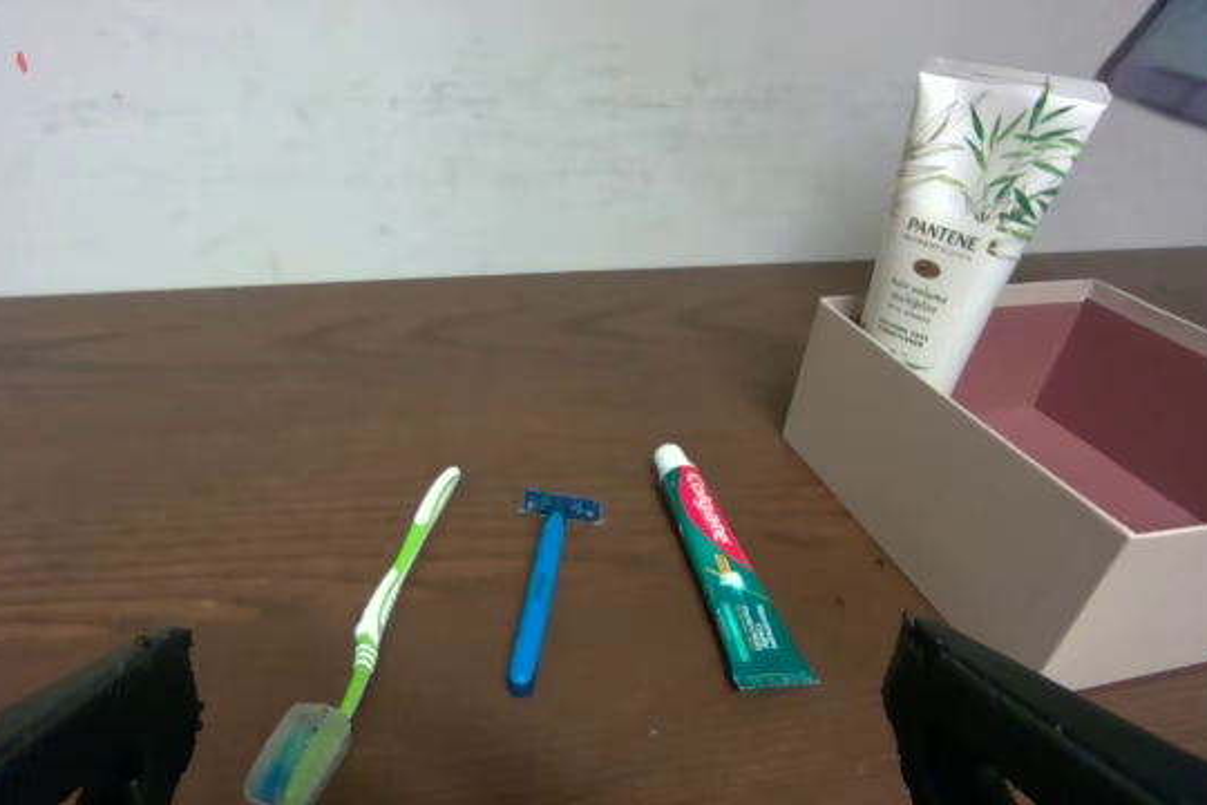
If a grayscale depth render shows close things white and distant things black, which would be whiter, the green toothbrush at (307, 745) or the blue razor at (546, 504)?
The green toothbrush
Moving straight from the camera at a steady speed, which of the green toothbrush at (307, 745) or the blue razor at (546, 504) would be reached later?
The blue razor
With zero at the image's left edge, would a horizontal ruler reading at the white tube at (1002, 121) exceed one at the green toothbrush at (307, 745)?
Yes
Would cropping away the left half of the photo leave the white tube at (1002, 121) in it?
Yes
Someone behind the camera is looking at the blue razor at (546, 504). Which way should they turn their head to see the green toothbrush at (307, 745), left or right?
Left
